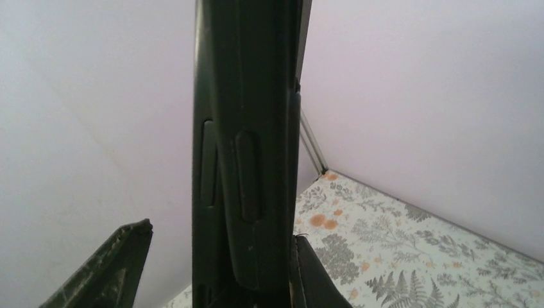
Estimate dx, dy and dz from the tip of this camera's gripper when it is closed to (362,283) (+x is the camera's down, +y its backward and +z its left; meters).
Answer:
(0.202, -0.414, -0.163)

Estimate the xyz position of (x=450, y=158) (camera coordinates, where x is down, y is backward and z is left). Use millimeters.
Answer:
(3, -438, -284)

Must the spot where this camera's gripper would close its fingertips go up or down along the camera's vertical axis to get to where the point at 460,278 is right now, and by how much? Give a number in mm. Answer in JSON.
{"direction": "down", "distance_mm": 164}

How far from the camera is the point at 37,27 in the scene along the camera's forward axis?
0.485m

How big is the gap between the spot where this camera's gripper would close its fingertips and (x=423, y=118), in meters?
0.423

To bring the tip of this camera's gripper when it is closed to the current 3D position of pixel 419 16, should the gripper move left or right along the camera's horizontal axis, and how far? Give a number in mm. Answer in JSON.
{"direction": "right", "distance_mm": 182}

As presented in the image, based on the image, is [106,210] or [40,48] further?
[106,210]

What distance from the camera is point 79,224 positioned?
0.601 metres

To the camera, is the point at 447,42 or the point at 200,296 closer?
the point at 200,296

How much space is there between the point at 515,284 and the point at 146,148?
0.714 meters

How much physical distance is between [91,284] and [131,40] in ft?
1.948

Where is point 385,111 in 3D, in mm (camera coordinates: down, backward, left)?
(-80, -494, -203)

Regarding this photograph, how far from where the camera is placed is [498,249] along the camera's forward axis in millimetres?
452

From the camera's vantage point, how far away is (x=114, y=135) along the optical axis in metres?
0.588

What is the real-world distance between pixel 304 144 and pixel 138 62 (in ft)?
1.576

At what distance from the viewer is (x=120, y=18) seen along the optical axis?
1.767 ft

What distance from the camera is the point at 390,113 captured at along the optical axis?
0.486 meters

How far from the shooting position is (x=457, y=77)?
348 millimetres

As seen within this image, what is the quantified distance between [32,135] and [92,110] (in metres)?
0.113

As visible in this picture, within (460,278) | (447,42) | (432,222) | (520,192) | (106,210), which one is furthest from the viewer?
(106,210)

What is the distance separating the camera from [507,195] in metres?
0.394

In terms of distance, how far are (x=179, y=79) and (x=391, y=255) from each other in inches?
22.65

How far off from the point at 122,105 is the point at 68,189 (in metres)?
0.211

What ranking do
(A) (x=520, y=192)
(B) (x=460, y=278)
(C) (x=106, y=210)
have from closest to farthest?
(A) (x=520, y=192) → (B) (x=460, y=278) → (C) (x=106, y=210)

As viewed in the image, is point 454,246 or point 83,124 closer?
point 454,246

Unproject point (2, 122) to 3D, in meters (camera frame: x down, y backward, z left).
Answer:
(-0.062, -0.497, 0.493)

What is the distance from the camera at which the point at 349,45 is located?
469 mm
